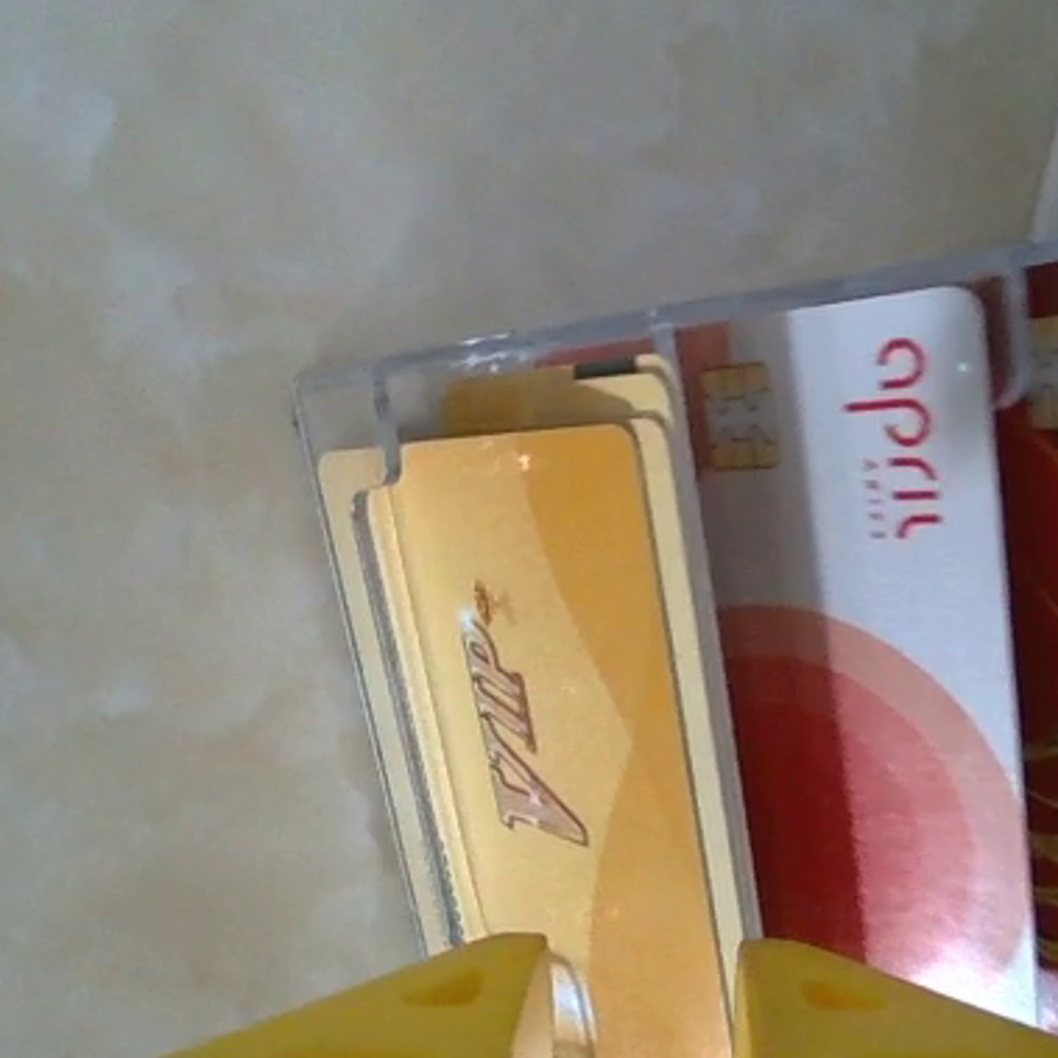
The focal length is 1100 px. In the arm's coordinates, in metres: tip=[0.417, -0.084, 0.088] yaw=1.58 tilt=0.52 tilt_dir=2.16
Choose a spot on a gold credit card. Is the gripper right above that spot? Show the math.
Gold credit card: pixel (506, 548)
Spot straight below the gripper: (461, 788)
Gap right in the picture ~ 0.002 m
Gap up in the picture ~ 0.033 m
Picture right, in the arm's axes = (cos(yaw), sin(yaw)) = (cos(1.58), sin(1.58)) = (-0.009, 1.000)
Picture up, in the arm's axes = (-sin(yaw), cos(yaw)) = (-1.000, -0.009)
Move = gap right * picture right + gap up * picture up = 0.002 * (-0.009, 1.000) + 0.033 * (-1.000, -0.009) = (-0.033, 0.002) m
Goal = tip + move = (0.417, -0.084) + (-0.033, 0.002) = (0.384, -0.082) m
Length of the move = sqrt((-0.033)**2 + 0.002**2) = 0.033 m
Lined up (within 0.02 m)? 0.033 >= 0.02, so no
